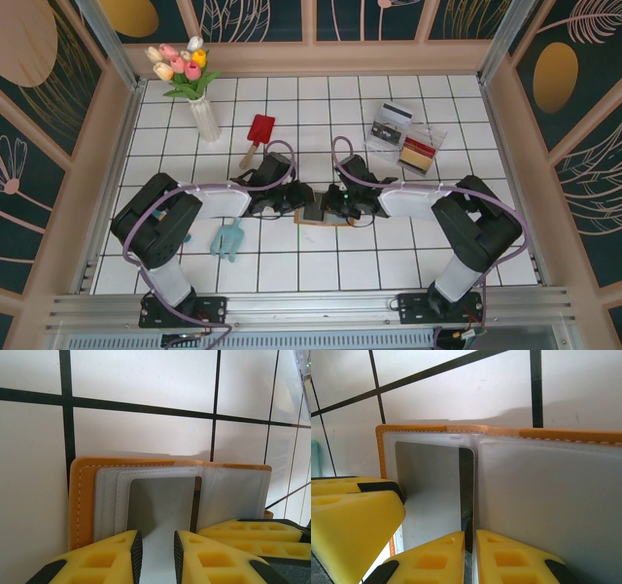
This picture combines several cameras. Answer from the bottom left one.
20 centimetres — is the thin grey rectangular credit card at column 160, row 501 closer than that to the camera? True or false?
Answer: True.
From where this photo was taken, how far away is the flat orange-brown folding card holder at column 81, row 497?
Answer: Approx. 7.7 centimetres.
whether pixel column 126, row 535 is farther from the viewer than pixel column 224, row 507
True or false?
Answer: False.
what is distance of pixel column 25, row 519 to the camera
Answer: Approx. 7.1 centimetres.
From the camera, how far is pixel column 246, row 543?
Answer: Approx. 10.8 centimetres.
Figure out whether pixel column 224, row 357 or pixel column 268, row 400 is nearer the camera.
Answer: Pixel column 224, row 357.
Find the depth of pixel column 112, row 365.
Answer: Approx. 8.4 centimetres.
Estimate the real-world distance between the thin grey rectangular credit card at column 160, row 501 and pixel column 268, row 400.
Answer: Approx. 16.5 centimetres.
